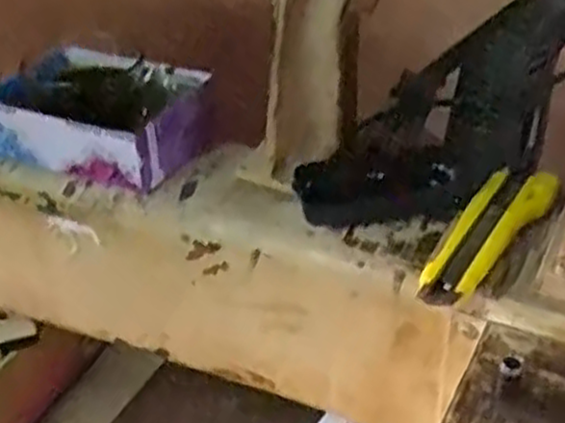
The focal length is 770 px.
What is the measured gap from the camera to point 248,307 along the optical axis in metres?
0.511

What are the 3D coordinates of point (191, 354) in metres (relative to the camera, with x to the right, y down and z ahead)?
(-0.068, 0.106, 0.572)

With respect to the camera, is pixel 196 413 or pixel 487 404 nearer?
pixel 487 404

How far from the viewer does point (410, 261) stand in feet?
1.460

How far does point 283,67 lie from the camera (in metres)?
0.483

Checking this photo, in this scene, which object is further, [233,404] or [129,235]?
[233,404]

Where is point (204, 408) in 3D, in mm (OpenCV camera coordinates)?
(-79, 200, 784)

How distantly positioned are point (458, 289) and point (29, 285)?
379mm

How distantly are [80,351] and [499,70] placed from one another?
658 millimetres

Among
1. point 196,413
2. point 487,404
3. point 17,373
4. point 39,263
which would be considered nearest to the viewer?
point 487,404

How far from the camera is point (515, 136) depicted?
637 millimetres

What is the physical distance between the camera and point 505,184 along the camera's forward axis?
1.597ft

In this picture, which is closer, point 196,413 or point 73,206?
point 73,206

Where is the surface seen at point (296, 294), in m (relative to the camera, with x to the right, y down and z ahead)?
(0.009, 0.053, 0.487)

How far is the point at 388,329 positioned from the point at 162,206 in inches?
6.51

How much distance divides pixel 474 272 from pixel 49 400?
74.8cm

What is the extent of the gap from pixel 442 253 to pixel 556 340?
0.074m

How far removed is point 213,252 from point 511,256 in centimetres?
18.3

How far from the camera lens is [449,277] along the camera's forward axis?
0.416m

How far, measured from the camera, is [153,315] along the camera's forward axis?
569 millimetres

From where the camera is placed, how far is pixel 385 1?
1105 mm

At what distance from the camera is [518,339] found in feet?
1.354

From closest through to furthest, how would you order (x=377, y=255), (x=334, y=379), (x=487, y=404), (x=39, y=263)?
(x=487, y=404) → (x=377, y=255) → (x=334, y=379) → (x=39, y=263)
